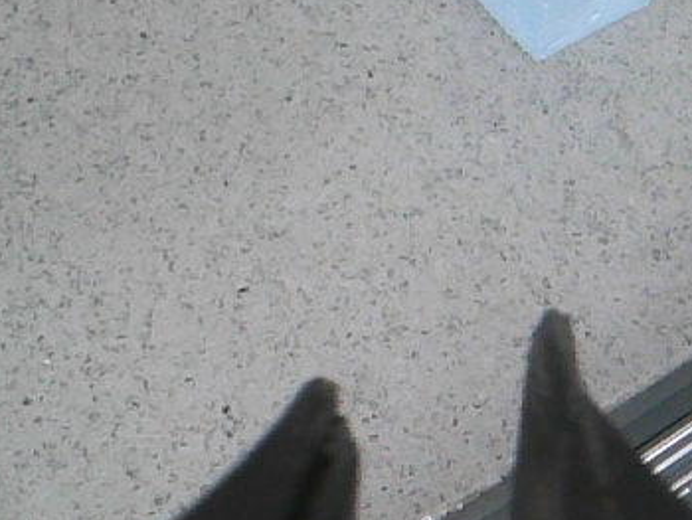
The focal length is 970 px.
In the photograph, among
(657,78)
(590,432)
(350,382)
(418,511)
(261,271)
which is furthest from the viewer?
(657,78)

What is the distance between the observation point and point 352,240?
33.9 centimetres

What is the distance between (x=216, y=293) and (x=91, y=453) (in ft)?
0.20

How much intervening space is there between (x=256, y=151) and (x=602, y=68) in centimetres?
13.9

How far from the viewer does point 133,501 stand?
11.74 inches

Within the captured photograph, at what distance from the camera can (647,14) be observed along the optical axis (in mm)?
386

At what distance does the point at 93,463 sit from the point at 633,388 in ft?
0.55

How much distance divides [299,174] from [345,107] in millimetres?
35

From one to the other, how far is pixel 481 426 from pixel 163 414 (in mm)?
99

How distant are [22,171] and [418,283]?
146 mm

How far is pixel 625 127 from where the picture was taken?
359 millimetres

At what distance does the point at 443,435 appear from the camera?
30.3cm

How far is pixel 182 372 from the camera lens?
1.041ft

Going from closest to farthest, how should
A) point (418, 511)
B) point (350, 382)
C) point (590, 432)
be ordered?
point (590, 432) → point (418, 511) → point (350, 382)

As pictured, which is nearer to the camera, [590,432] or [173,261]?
[590,432]

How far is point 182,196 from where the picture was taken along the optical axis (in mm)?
351

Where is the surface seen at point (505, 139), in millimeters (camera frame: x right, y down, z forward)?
(59, -45, 357)

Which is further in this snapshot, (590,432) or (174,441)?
(174,441)

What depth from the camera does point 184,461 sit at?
0.995 feet

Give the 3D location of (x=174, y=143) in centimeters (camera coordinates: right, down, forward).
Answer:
(-6.2, -4.3, 36.2)

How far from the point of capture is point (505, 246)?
336 mm

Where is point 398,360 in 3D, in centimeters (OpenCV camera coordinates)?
(1.7, 3.3, 31.6)

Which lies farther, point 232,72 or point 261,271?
point 232,72
